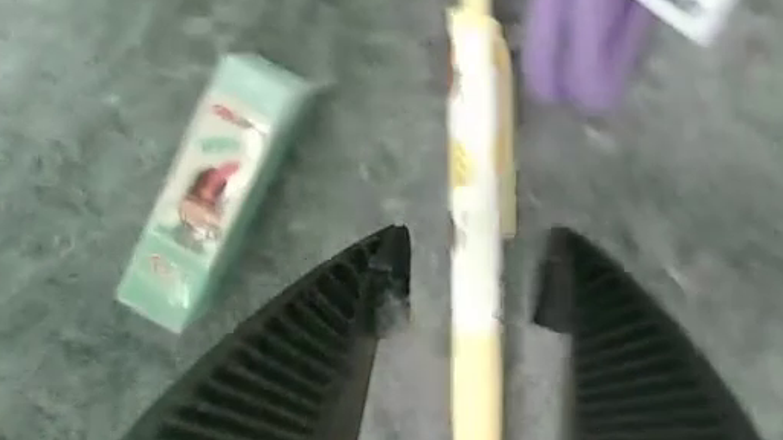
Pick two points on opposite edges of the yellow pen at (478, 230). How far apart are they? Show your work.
Physical size ≈ 1.4 cm
Opposite edges: (454, 231), (514, 230)
Size in pixels = √((514 - 454)² + (231 - 230)²) = 60 px
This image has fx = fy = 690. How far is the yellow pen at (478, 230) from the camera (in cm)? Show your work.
Depth = focal length · physical size / size in pixels = 690 · 1.4 / 60 = 16.1 cm
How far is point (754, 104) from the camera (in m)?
0.15
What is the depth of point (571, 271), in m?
0.12
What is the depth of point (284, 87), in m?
0.15
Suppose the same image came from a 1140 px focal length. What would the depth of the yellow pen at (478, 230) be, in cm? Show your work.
Depth = focal length · physical size / size in pixels = 1140 · 1.4 / 60 = 26.6 cm
